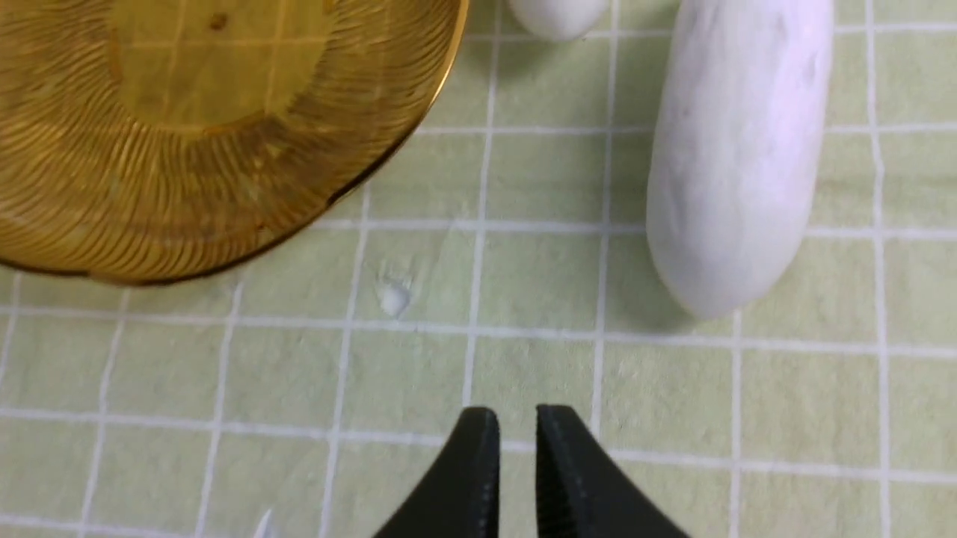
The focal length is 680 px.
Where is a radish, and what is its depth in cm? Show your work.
Pixel: (739, 129)
Edge pixels: (653, 144), (817, 166)
Span in the image = √((817 − 653)² + (166 − 144)²) = 165 px
True span ≈ 5.3 cm
Distance from the camera = focal length × true span / span in the image = 680 × 5.3 / 165 = 21.8 cm
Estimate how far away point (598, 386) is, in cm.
25.4
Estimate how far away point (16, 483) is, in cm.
27.3
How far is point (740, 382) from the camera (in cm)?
24.8
